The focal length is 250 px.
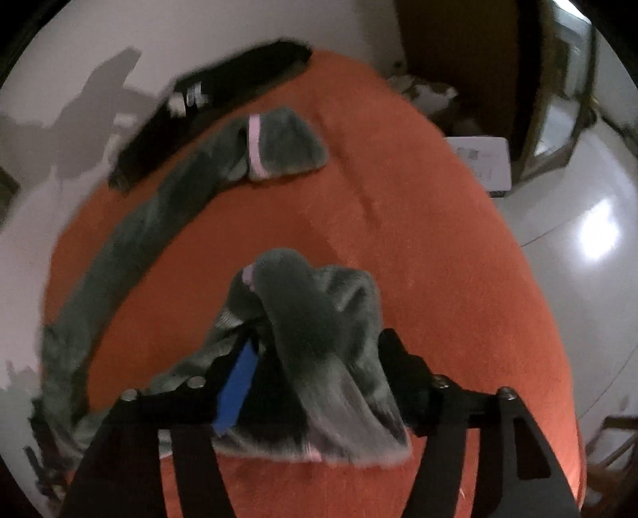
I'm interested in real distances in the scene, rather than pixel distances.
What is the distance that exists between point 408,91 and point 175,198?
2.187 ft

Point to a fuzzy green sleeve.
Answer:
(319, 318)

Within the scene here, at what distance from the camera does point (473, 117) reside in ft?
1.63

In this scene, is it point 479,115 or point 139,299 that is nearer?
point 139,299

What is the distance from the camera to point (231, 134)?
26.7cm

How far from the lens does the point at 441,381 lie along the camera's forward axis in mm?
70

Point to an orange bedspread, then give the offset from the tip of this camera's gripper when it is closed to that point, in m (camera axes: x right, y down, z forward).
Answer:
[419, 223], offset (0.088, -0.077, 0.074)

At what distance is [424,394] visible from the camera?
6.5 cm

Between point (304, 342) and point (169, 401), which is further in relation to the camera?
point (304, 342)

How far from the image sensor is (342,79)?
0.36 metres

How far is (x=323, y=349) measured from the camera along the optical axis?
0.378 ft

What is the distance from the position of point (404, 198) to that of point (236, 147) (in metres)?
0.21

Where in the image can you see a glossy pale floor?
[577,279]

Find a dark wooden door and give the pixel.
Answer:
[459, 52]

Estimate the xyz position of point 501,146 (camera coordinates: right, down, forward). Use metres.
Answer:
(0.476, -0.320, 0.451)

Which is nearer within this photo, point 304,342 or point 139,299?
point 304,342

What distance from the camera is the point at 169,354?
0.23 meters

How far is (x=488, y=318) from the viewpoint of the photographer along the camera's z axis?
15.6cm

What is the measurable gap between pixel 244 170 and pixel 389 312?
0.23 m

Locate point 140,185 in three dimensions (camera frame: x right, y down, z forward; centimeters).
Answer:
(-40.9, -19.2, 43.2)

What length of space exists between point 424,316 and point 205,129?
0.54 metres

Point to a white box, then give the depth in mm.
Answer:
(483, 159), 476 mm
